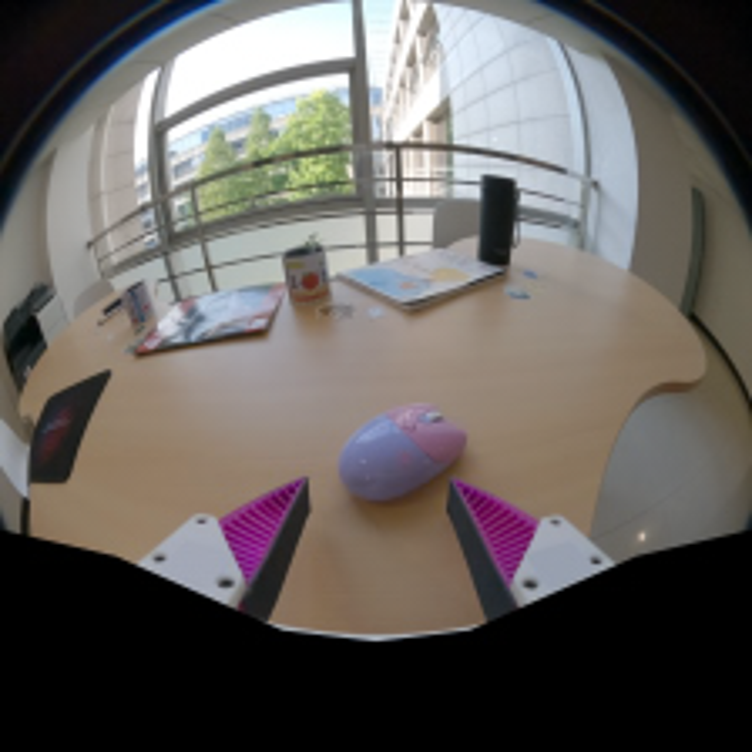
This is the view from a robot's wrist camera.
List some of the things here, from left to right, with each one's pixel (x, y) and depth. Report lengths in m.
1. white printed mug: [139, 307], 0.479 m
2. glossy magazine: [243, 310], 0.454 m
3. white printed mug: [307, 280], 0.435 m
4. purple pink computer mouse: [404, 448], 0.192 m
5. light blue book: [431, 276], 0.504 m
6. grey chair: [454, 219], 1.191 m
7. black cylindrical speaker: [498, 196], 0.501 m

